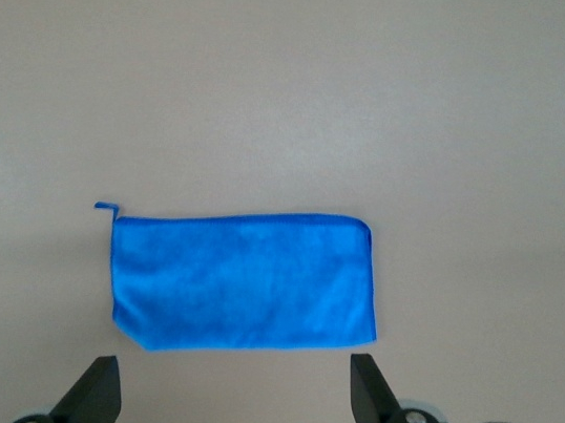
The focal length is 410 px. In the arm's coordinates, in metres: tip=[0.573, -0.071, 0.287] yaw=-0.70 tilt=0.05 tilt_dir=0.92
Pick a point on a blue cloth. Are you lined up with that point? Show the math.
Blue cloth: pixel (278, 281)
Going straight down, the gripper lands at: (250, 254)
Offset right in the image ~ 0.031 m
Offset up in the image ~ -0.030 m
Image right, in the arm's axes = (cos(yaw), sin(yaw)) = (cos(-0.70), sin(-0.70)) = (0.765, -0.644)
Image up, in the arm's axes = (-sin(yaw), cos(yaw)) = (0.644, 0.765)
Move = offset right * image right + offset up * image up = 0.031 * (0.765, -0.644) + (-0.030) * (0.644, 0.765) = (0.004, -0.043) m
Goal = tip + move = (0.573, -0.071) + (0.004, -0.043) = (0.577, -0.114) m
Distance to move = sqrt(0.004**2 + (-0.043)**2) = 0.043 m
Lined up (within 0.02 m)? 0.043 >= 0.02, so no
